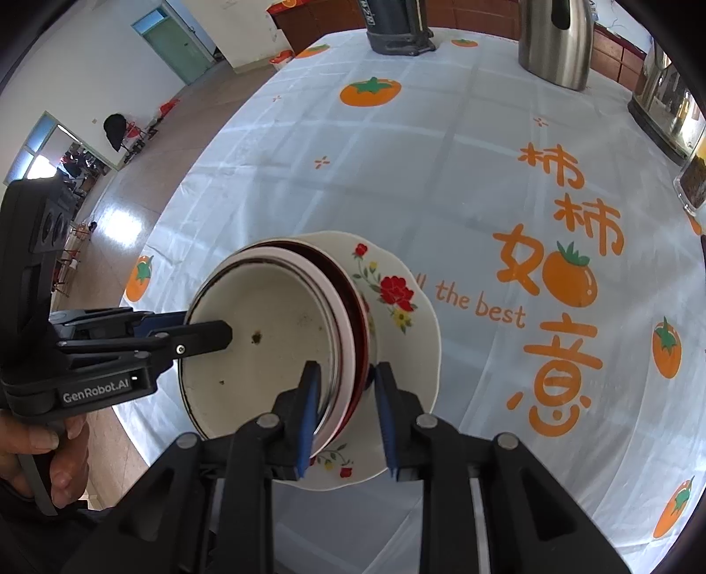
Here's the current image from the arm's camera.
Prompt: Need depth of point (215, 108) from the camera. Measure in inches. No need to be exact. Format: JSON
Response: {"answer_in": 91}

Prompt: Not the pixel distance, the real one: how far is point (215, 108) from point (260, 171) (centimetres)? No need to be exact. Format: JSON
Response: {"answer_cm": 327}

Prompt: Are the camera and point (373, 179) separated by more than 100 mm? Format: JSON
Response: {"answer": true}

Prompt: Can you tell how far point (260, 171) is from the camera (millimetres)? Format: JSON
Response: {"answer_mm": 304}

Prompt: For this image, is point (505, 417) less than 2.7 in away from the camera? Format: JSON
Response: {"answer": false}

